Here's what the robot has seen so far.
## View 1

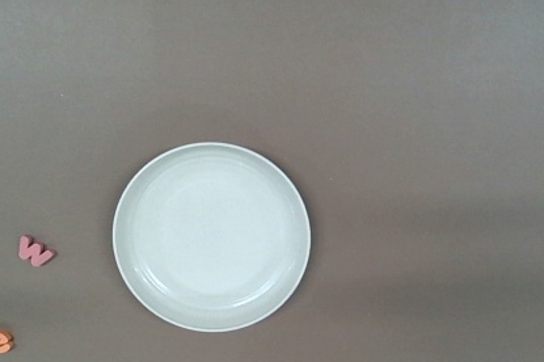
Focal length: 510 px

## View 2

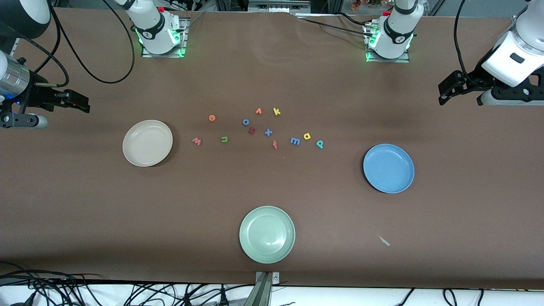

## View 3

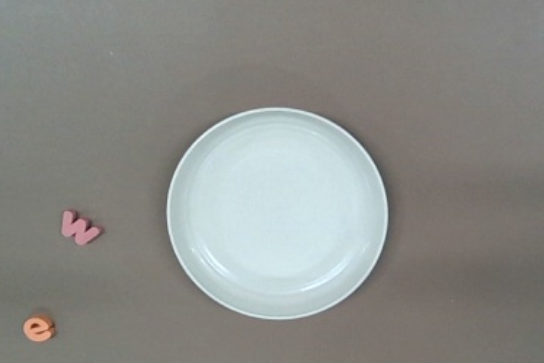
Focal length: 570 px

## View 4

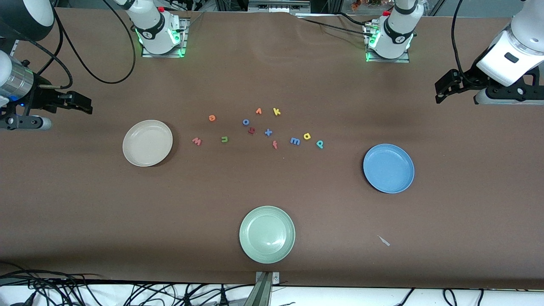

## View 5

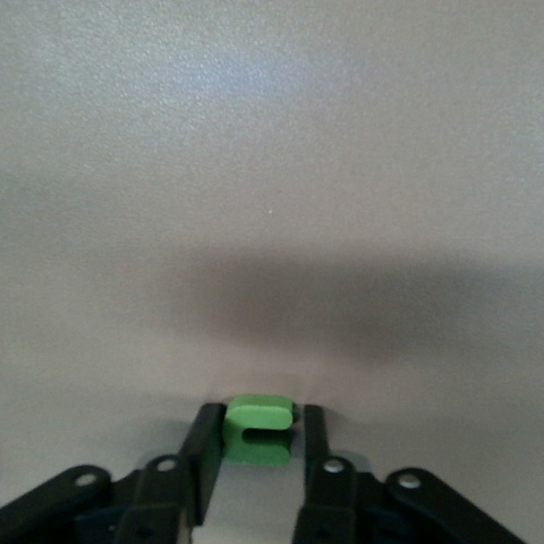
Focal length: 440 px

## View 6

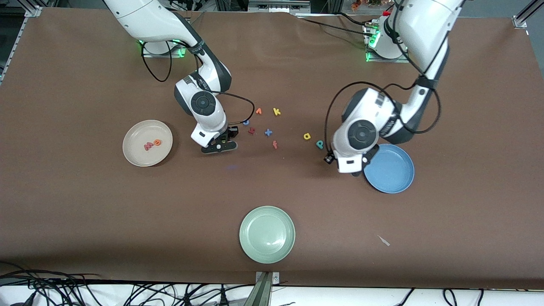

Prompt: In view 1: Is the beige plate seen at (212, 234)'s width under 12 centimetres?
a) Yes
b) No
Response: b) No

